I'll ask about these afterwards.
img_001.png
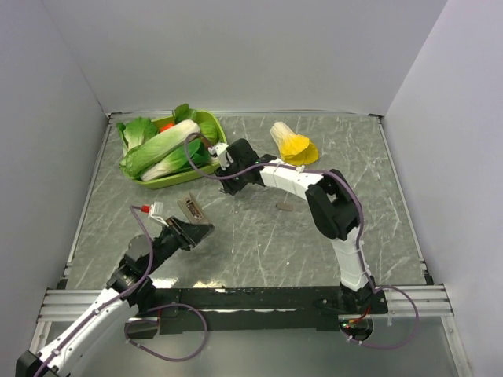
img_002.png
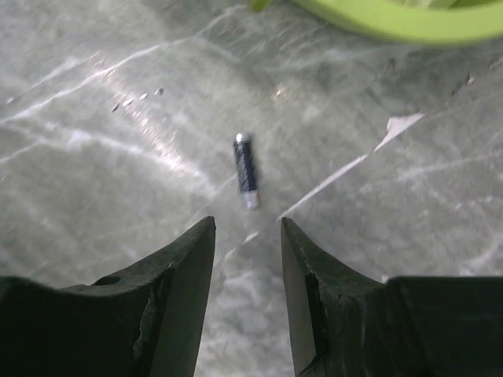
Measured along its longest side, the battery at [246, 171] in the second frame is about 4 cm.
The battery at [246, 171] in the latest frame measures 1 cm across.
